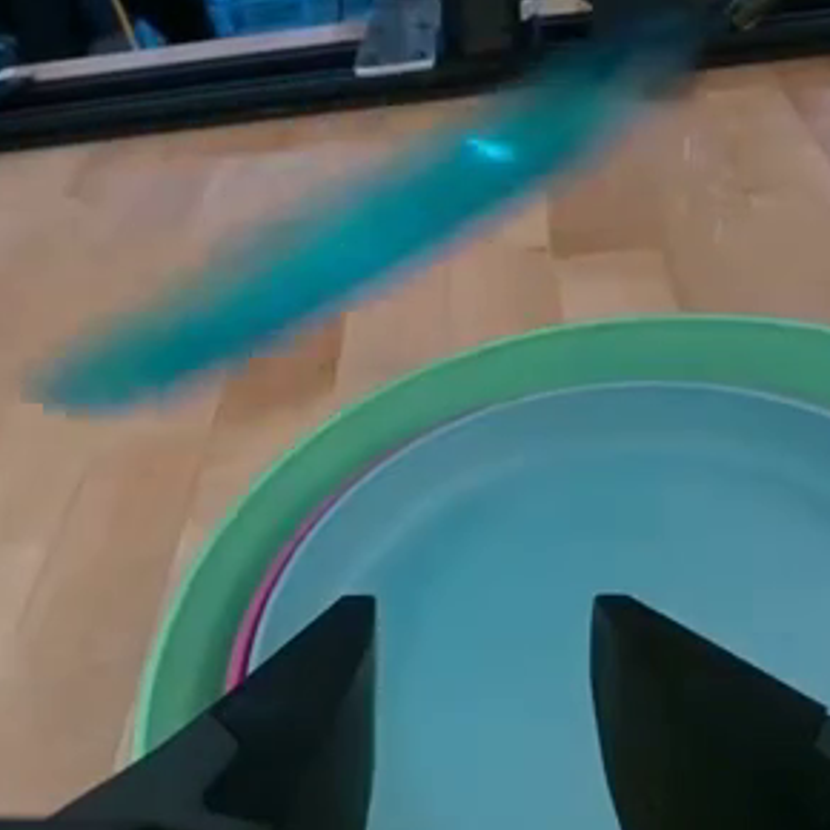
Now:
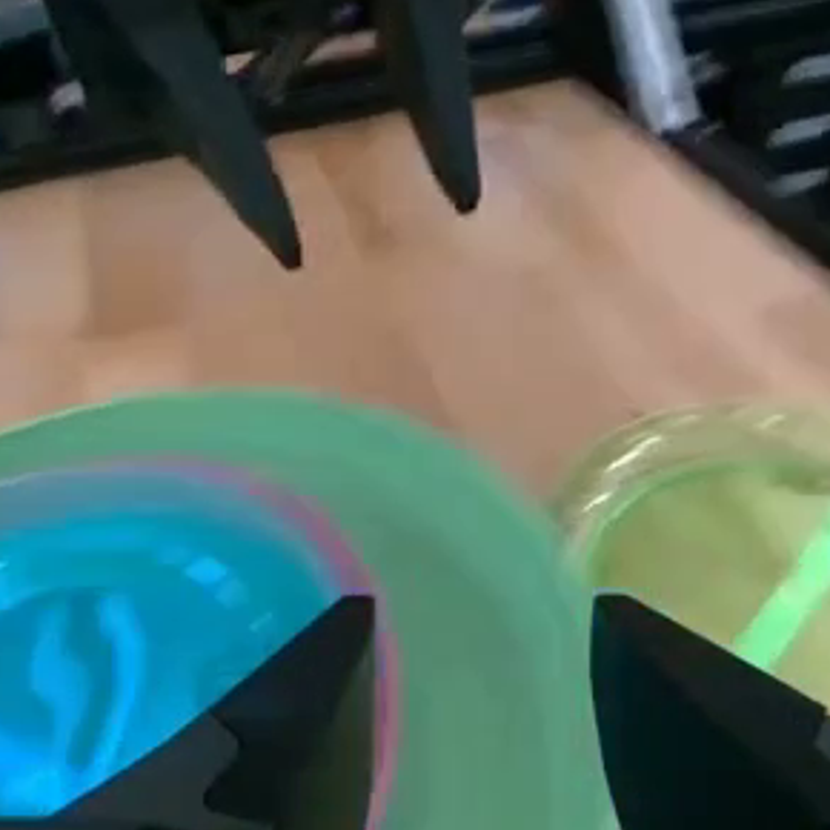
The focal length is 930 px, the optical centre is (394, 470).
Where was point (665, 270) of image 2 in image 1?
out of view
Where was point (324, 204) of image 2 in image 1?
[800, 145]
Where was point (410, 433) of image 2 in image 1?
out of view
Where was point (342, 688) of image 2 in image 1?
on the gripper
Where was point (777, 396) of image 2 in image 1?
out of view
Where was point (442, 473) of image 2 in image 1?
out of view
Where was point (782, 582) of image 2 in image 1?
out of view
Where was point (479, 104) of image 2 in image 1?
out of view
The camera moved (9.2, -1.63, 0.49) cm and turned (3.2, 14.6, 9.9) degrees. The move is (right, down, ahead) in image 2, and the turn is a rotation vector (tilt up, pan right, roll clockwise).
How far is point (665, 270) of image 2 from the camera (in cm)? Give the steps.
Match in image 1: out of view, so can't triangulate
Depth by eye ≈ 43.0 cm
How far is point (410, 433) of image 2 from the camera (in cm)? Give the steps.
Match in image 1: out of view, so can't triangulate
Depth by eye ≈ 27.9 cm
